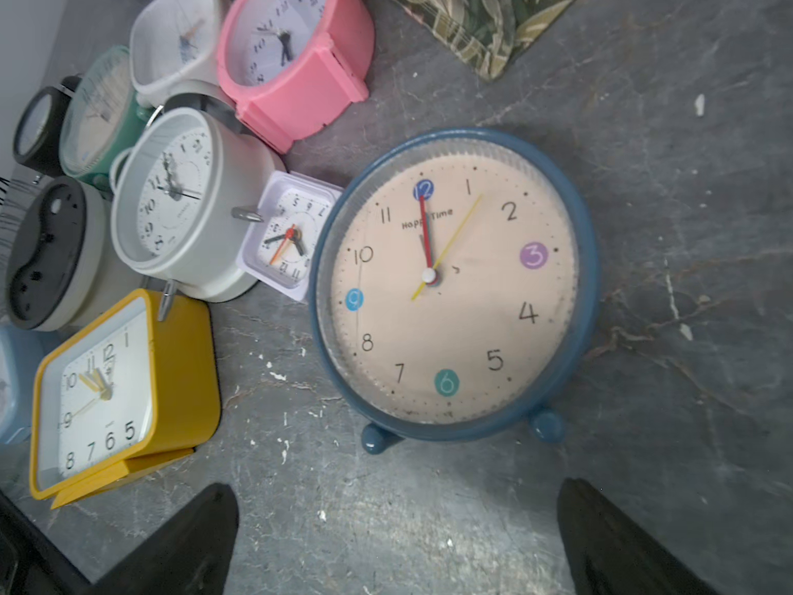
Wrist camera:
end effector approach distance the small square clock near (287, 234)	12cm
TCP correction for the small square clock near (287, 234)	6cm left / 3cm up
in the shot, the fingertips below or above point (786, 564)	above
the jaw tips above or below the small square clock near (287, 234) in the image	below
